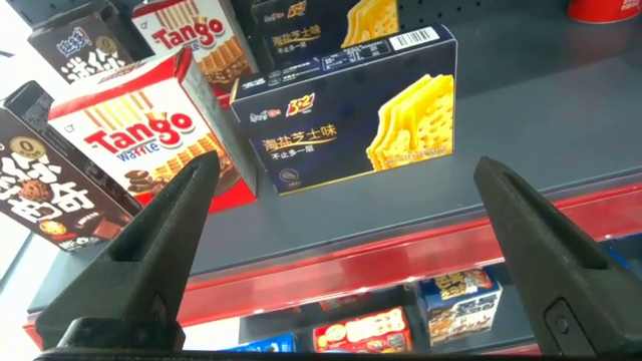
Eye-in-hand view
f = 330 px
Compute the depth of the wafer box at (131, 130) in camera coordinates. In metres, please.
0.225 m

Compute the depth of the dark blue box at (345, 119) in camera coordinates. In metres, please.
0.251 m

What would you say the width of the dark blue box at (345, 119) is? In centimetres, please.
10.5 cm

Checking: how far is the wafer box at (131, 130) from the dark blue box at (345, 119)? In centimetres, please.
15.4 cm

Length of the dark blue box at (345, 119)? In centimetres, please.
16.0 cm

